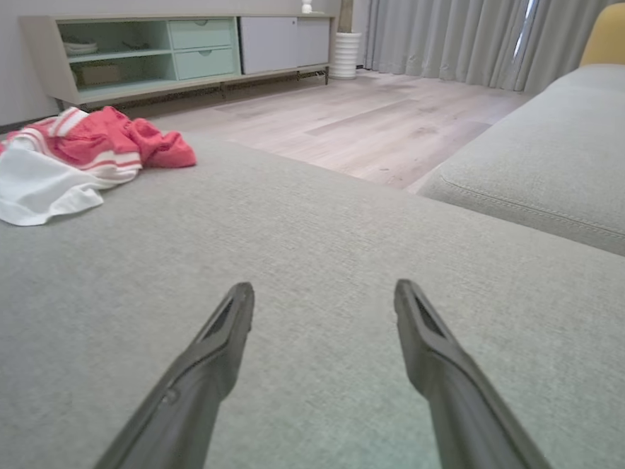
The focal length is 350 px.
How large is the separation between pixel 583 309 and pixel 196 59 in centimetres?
230.0

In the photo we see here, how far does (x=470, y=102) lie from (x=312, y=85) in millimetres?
1261

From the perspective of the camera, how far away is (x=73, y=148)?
33.1cm

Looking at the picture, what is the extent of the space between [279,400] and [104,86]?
2.210m

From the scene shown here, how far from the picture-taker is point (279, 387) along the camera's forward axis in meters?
0.155

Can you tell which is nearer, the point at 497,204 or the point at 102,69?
the point at 497,204

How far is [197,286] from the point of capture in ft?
0.704

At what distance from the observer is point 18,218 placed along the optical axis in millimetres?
286

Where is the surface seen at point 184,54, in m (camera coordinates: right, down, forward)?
(-0.708, -0.995, 2.014)

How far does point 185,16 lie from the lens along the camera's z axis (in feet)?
6.298

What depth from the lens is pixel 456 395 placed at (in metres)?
0.066

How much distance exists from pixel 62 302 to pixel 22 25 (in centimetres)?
215.3

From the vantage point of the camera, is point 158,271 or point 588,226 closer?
point 158,271

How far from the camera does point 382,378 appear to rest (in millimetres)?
157

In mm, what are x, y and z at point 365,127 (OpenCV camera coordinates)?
(294, -585, 1965)

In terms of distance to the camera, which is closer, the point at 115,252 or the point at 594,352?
the point at 594,352

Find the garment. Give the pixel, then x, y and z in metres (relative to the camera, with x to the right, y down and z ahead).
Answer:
[70, 159], at (-0.231, -0.071, 0.338)

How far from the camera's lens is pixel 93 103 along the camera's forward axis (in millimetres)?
1843
